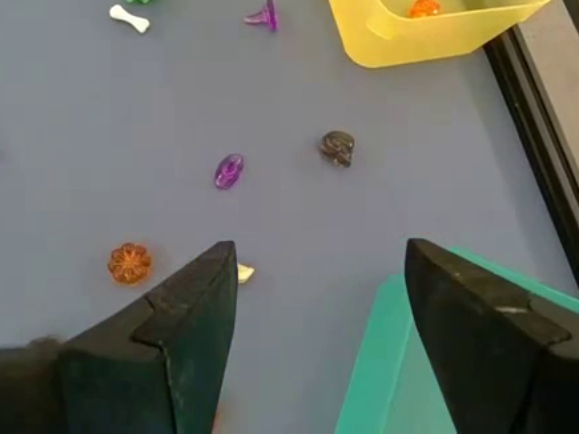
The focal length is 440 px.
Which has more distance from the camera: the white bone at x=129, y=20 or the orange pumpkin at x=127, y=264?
The white bone.

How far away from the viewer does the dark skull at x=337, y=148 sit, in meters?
Approx. 0.28 meters.

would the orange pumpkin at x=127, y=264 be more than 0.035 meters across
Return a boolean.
False

